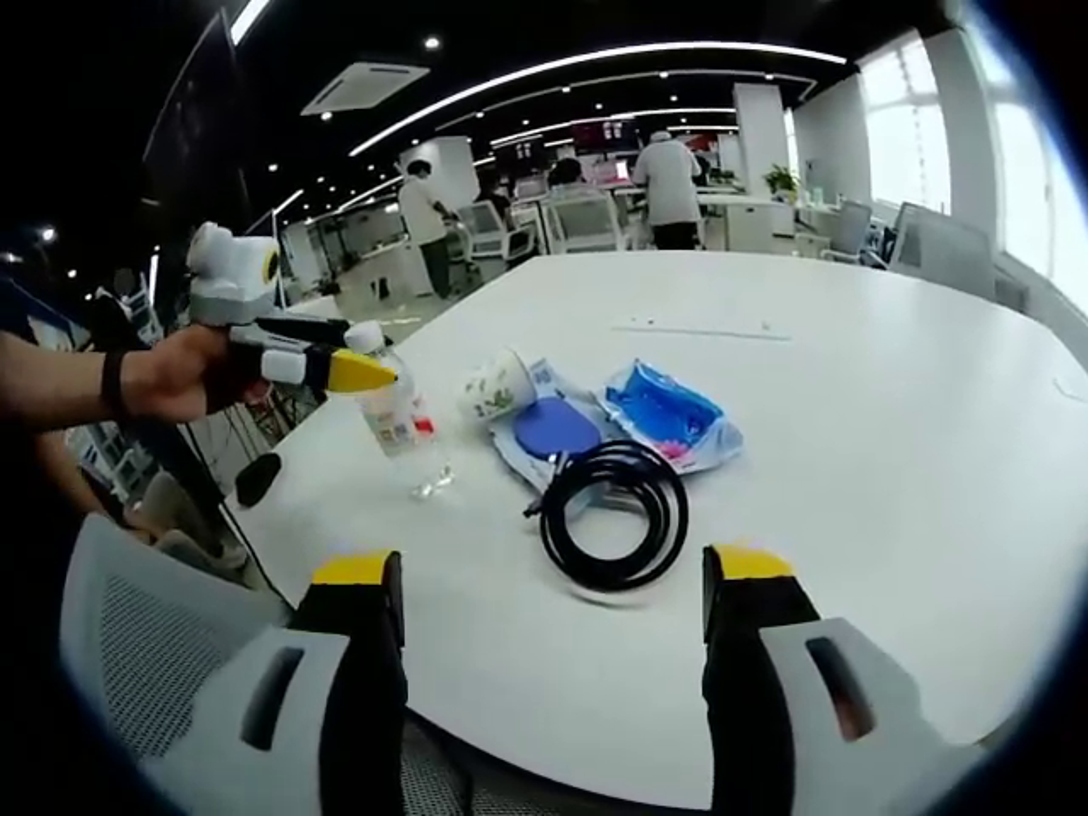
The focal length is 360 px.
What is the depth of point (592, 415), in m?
0.39
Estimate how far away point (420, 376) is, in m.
0.57
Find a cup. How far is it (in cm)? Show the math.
Pixel: (500, 386)
Endpoints: (460, 405), (528, 371)
Apparent size = sqrt((528 - 460)^2 + (405 - 371)^2) = 76 px
Physical size: about 8.1 cm
Distance = focal length * physical size / apparent size = 360 * 8.1 / 76 = 38.4 cm
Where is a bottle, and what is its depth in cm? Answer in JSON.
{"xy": [395, 408], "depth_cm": 28.1}
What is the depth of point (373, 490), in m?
0.36
